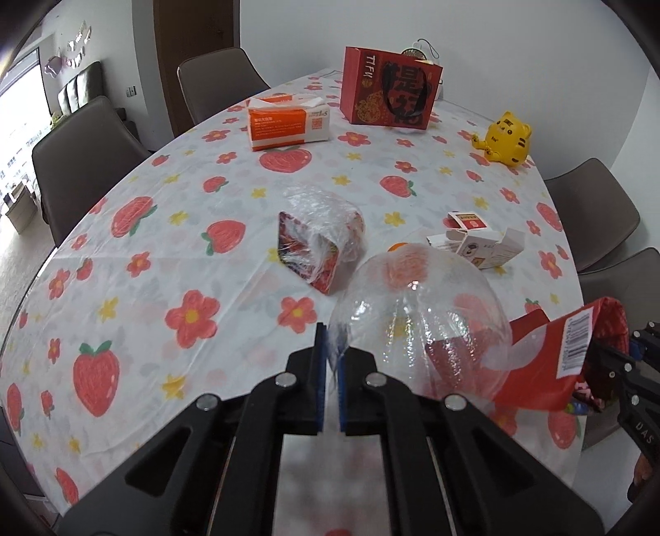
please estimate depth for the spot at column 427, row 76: The picture puts the spot at column 427, row 76 at a depth of 36.1 cm.
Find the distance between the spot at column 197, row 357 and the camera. In this image, the depth of the spot at column 197, row 357 is roughly 18.1 cm.
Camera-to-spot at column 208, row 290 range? Seen from the camera, the spot at column 208, row 290 lies at a depth of 21.7 cm.
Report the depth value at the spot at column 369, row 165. Looking through the camera, the spot at column 369, row 165 is about 35.4 cm away.
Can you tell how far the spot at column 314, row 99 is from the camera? Looking through the camera, the spot at column 314, row 99 is about 34.7 cm away.
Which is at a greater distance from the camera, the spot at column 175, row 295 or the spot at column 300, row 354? Of the spot at column 175, row 295 and the spot at column 300, row 354, the one farther from the camera is the spot at column 175, row 295.
